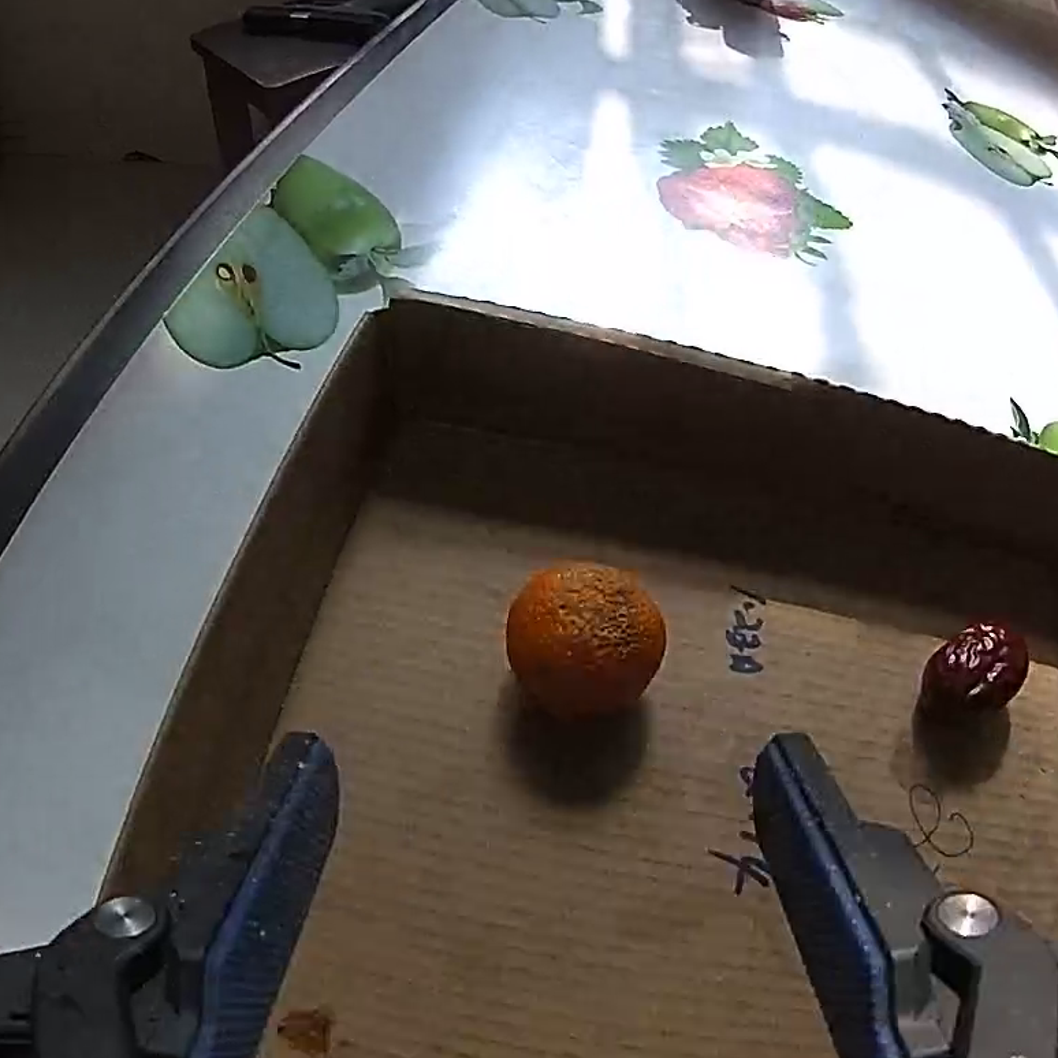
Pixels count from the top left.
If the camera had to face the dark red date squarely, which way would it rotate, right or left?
right
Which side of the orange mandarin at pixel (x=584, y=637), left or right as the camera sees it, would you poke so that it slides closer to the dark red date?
left
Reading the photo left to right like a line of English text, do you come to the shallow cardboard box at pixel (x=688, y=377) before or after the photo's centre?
after
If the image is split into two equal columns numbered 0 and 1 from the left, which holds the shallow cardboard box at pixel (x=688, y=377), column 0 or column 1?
column 1
